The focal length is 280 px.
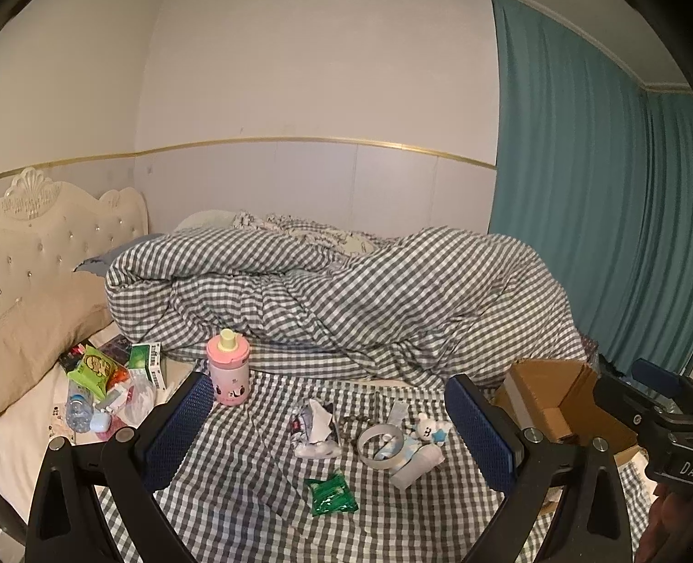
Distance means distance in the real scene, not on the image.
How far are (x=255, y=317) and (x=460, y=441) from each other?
486 millimetres

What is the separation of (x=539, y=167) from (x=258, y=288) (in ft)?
5.21

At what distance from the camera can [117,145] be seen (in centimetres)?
107.6

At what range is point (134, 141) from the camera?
1202mm

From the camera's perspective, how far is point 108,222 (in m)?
1.03

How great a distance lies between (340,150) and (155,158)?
108.0 centimetres

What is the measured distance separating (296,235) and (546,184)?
4.767ft

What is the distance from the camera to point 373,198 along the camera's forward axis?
132.5 cm

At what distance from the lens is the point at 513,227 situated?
1.37m

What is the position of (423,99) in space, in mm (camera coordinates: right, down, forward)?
(386, -885, 1129)

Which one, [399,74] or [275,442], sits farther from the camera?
[399,74]

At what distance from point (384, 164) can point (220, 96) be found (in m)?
0.94

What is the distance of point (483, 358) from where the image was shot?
549 mm

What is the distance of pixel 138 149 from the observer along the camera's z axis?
4.043 feet

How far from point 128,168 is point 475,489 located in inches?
80.23

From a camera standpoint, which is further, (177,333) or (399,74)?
(399,74)

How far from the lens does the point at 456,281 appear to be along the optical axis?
560 millimetres

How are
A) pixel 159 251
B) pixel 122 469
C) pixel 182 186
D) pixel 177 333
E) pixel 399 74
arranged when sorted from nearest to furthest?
pixel 122 469 < pixel 159 251 < pixel 177 333 < pixel 399 74 < pixel 182 186

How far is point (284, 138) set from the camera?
1.23 metres

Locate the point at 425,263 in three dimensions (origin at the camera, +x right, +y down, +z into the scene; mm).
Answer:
(159, -37, 552)

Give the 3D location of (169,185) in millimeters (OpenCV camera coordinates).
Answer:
(-995, -562, 1313)

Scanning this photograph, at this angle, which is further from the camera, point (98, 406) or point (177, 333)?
point (177, 333)

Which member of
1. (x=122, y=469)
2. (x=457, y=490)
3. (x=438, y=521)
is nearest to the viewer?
(x=122, y=469)
